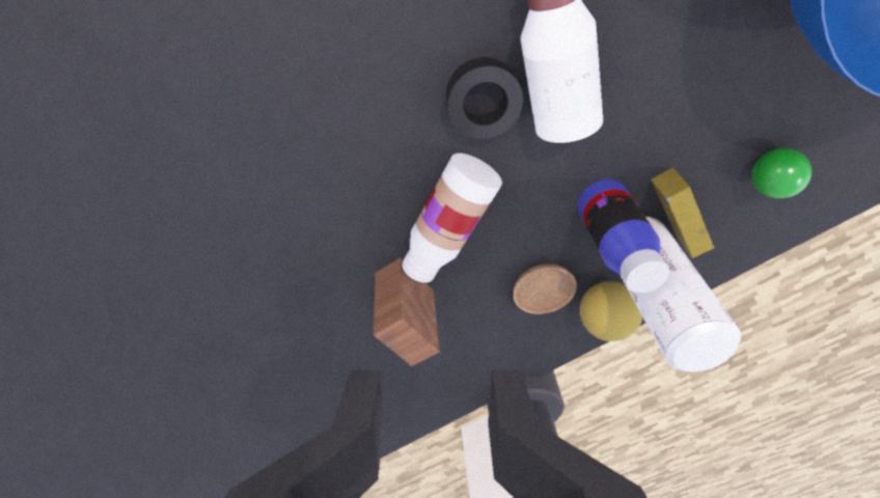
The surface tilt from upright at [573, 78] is 87°.
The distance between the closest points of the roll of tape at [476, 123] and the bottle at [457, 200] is 2.1 cm.
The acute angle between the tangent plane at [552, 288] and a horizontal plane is 0°.
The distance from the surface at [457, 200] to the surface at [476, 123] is 5.7 cm.
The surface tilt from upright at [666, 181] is 0°.
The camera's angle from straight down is 39°.
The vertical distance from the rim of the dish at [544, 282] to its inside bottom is 0.9 cm.
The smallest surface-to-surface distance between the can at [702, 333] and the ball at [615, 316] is 1.3 cm.
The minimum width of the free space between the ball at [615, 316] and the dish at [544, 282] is 0.9 cm.
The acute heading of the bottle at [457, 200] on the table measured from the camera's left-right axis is 64°.
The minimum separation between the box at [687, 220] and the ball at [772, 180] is 4.9 cm.
